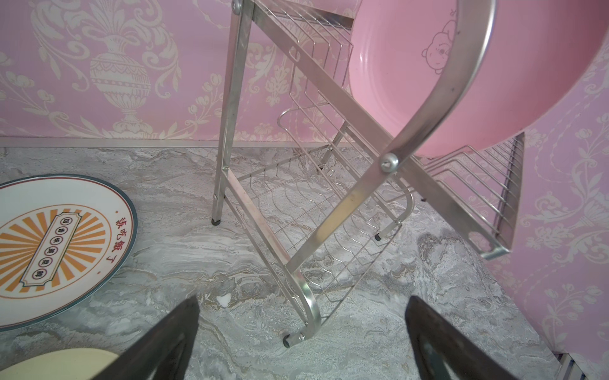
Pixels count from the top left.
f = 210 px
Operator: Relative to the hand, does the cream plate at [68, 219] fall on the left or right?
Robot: left
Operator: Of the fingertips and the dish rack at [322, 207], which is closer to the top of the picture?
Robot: the dish rack at [322, 207]
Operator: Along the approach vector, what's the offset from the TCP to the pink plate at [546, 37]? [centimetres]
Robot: 13.3 cm
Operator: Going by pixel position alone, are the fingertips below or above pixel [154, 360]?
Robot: above
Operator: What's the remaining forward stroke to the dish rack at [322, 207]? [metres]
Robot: 0.388 m
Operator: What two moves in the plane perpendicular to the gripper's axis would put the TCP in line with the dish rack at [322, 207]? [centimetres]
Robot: right 5.0 cm and down 19.5 cm
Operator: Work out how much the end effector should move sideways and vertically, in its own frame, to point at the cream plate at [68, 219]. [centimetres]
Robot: left 34.4 cm and down 9.4 cm
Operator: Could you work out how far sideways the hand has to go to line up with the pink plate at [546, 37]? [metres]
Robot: right 0.189 m
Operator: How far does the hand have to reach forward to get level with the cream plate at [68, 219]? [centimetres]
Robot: 19.7 cm
